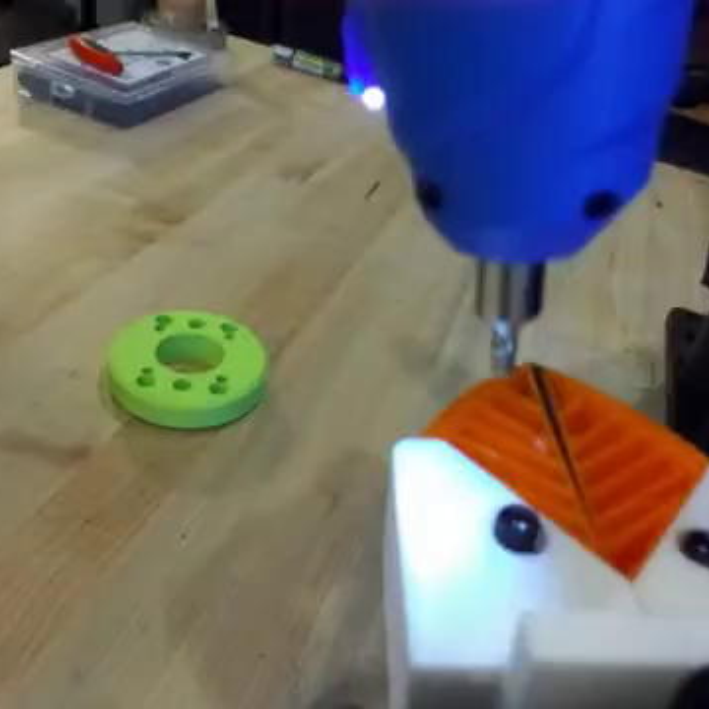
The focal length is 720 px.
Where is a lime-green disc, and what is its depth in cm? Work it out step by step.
Position in the image: (188, 361)
Edge pixels: (107, 370), (264, 370)
Span in pixels = 264 - 107 = 157 px
Actual span ≈ 8.4 cm
Distance = focal length × actual span / span in pixels = 720 × 8.4 / 157 = 38.5 cm
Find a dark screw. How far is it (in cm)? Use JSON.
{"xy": [704, 544], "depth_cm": 10.7}
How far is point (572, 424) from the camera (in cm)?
13.4
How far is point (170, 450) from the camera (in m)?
0.372
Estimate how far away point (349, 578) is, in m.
0.329
